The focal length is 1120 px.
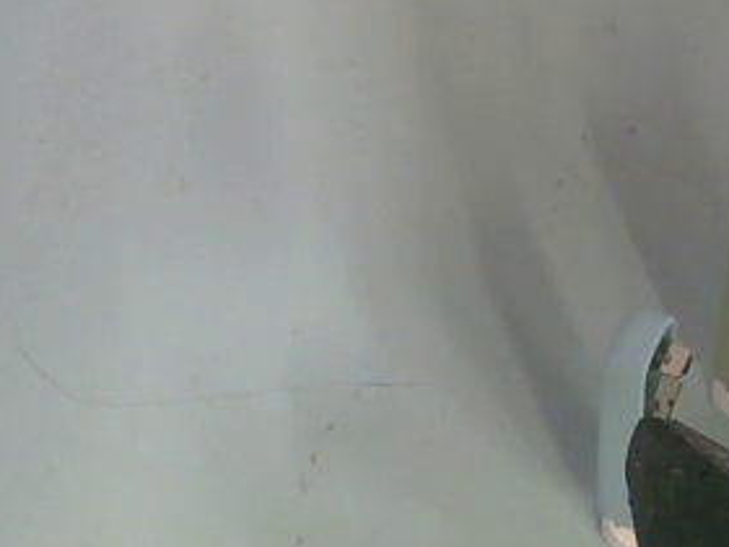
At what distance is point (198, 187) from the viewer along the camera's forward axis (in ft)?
1.666

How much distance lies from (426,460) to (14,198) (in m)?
0.214

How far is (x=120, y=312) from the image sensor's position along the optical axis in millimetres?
466

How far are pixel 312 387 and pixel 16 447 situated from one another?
0.120 meters

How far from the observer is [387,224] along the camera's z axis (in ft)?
1.686

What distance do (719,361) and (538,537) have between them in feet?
0.354

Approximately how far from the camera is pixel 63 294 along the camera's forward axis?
46.6cm

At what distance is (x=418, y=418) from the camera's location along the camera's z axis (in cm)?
46.1

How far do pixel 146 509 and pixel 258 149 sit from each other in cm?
18.5

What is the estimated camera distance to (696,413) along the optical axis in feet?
1.594

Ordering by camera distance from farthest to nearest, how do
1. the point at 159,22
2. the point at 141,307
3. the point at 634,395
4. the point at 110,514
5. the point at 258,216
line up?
the point at 159,22 → the point at 258,216 → the point at 141,307 → the point at 110,514 → the point at 634,395

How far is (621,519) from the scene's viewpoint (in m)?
0.441

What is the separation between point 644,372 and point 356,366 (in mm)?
141

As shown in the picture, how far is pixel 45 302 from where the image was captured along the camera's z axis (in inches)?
18.20

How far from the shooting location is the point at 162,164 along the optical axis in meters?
0.512

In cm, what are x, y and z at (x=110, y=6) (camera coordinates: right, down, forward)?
(-12.9, -13.4, 56.1)

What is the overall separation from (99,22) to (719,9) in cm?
34.1

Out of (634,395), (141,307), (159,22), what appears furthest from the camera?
(159,22)

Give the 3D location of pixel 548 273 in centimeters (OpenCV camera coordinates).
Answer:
(8.3, 0.0, 51.3)

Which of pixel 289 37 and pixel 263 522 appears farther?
pixel 289 37

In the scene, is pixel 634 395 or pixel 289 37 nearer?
pixel 634 395

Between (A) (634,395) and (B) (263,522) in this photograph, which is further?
(B) (263,522)

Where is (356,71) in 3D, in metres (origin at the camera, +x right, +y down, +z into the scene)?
(-0.005, -0.101, 0.563)
